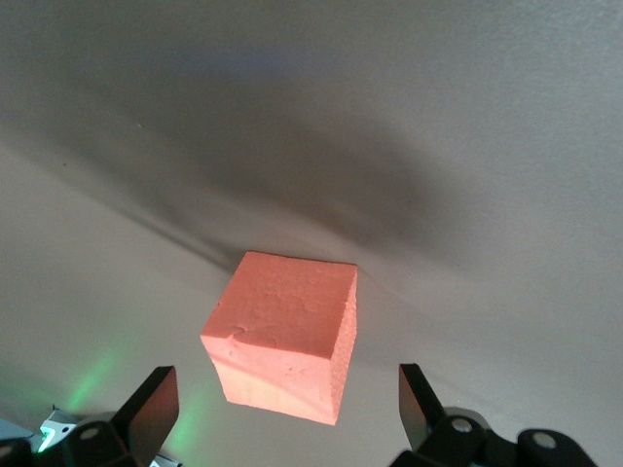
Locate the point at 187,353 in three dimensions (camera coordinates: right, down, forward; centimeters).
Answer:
(-10.5, 9.9, 31.2)

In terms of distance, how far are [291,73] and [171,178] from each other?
8.9cm

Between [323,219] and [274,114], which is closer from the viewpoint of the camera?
[274,114]

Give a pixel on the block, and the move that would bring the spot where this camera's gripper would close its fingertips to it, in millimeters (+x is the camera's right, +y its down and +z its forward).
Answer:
(285,335), offset (-2, -14, 6)

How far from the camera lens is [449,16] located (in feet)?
0.404

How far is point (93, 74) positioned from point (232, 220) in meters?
0.093

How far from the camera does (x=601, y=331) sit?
7.40 inches

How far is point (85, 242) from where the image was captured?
252 millimetres

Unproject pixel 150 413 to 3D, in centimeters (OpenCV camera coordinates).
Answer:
(-5.4, 5.9, 12.4)

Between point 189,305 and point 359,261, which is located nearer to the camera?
point 359,261

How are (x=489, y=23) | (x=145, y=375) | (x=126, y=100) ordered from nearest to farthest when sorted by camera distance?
(x=489, y=23), (x=126, y=100), (x=145, y=375)

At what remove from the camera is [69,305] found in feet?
1.028

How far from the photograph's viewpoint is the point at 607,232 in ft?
0.508

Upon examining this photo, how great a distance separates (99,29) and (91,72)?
0.021 meters

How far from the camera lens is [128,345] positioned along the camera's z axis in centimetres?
33.1

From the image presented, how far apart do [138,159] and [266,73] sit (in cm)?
8.9

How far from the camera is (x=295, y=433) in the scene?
0.356 metres

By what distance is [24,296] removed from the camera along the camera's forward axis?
1.059 feet
